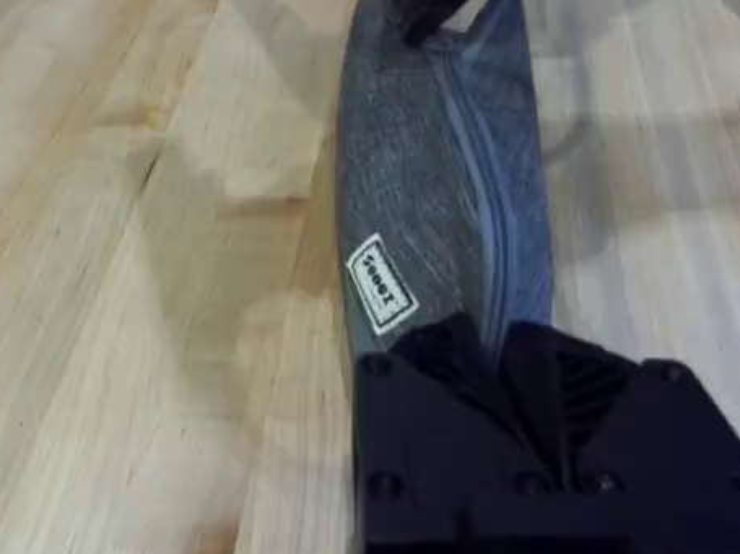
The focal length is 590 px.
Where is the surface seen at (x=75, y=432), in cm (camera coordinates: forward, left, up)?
(24.0, 12.2, -6.5)

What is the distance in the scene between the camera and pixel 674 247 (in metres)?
0.303

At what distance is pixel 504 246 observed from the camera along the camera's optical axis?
0.659 ft

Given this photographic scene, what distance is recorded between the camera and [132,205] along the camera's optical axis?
310mm

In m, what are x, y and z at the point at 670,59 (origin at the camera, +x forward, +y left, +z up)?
(0.387, -0.191, 0.138)

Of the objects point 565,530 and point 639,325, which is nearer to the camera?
point 565,530

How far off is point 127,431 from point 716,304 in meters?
0.270

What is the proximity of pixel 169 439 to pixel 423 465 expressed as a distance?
16.5 centimetres

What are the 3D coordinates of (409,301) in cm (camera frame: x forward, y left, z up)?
(21.9, -1.4, -0.9)

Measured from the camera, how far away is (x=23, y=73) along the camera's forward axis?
370 millimetres

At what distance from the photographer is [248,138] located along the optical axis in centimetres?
34.1

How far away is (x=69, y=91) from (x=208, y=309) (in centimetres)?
19.2

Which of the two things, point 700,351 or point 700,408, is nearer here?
point 700,408

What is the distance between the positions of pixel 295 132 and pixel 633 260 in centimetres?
19.5

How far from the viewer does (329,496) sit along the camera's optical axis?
0.229m

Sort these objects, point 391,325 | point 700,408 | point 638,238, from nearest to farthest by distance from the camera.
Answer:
point 700,408 < point 391,325 < point 638,238

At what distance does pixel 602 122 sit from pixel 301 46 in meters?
0.194

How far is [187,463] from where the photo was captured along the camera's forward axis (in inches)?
9.22

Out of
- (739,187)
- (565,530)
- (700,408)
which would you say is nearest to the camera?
(565,530)

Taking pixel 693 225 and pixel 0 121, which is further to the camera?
pixel 0 121

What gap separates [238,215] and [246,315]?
0.062 meters

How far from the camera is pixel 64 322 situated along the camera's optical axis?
0.884ft

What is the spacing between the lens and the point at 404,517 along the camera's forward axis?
0.094m
